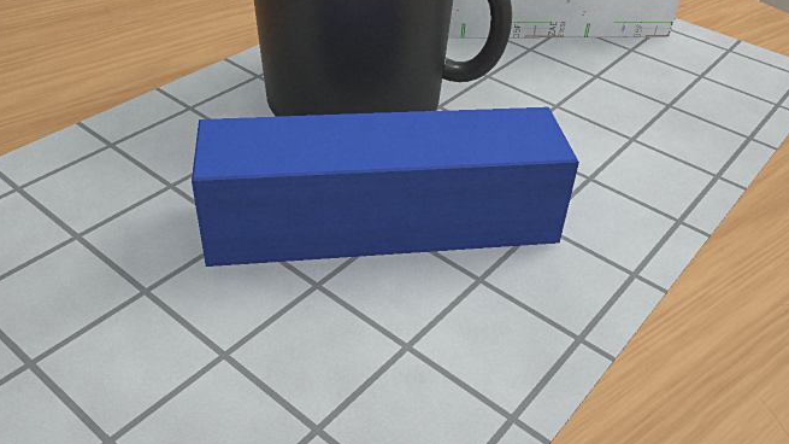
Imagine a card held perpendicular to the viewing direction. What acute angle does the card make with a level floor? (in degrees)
roughly 49 deg
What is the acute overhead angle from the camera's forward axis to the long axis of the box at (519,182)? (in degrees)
roughly 80 deg
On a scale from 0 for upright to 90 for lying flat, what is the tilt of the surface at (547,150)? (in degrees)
roughly 90 deg
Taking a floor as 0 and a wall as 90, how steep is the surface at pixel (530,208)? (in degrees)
roughly 90 deg
